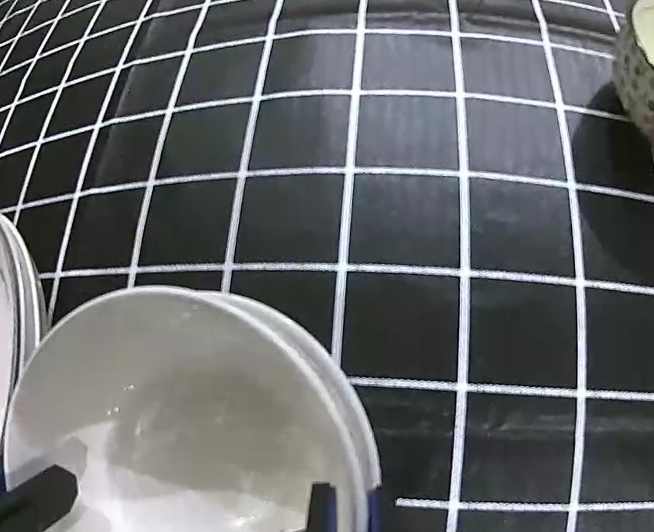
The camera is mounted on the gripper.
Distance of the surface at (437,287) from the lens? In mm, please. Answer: 186 mm
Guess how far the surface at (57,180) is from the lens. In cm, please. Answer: 24.0 cm
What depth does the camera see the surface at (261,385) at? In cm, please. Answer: 15.1 cm
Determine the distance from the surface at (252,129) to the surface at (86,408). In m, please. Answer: 0.149 m
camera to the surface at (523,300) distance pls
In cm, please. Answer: 17.9 cm
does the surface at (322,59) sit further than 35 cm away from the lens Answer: no
